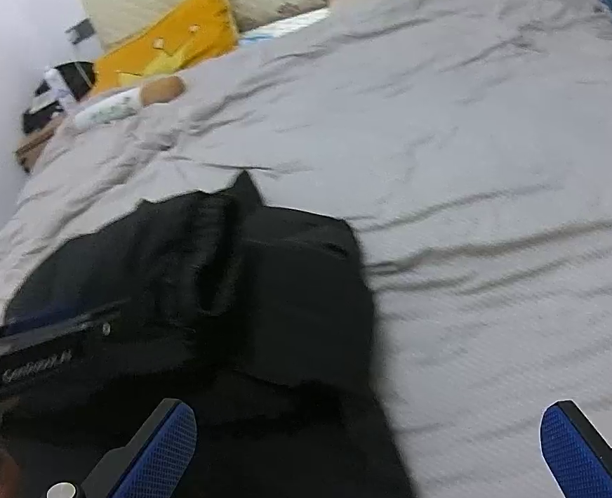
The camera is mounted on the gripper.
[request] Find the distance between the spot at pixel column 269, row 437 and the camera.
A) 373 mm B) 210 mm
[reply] A
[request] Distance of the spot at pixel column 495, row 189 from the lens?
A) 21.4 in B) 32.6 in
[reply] A
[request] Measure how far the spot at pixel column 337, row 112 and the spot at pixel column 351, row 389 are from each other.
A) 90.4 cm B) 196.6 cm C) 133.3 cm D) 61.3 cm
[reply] D
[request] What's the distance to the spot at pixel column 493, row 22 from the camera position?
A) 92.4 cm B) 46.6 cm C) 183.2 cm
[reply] A
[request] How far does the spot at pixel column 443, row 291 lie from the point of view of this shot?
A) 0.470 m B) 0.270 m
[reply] A
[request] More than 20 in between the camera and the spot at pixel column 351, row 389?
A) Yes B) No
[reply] B
